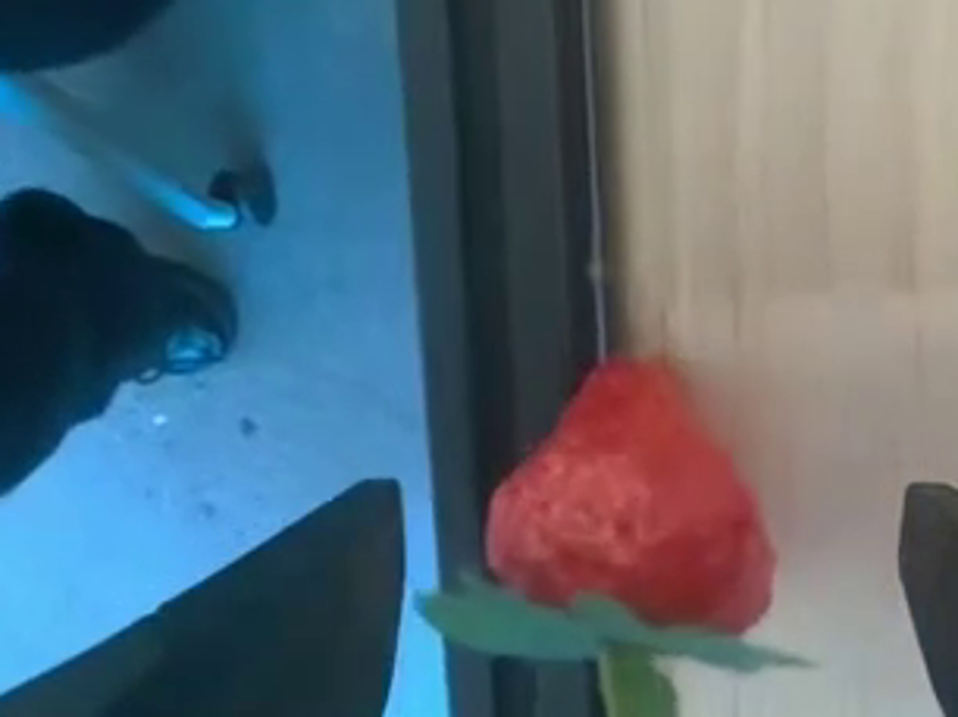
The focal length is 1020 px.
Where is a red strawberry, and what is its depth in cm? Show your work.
Pixel: (621, 521)
Endpoints: (522, 468), (756, 511)
Span in pixels = sqrt((756 - 522)^2 + (511 - 468)^2) = 238 px
Physical span: about 2.7 cm
Distance = focal length * physical span / span in pixels = 1020 * 2.7 / 238 = 11.6 cm
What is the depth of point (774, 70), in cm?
12.2
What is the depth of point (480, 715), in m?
0.14
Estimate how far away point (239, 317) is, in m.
1.04
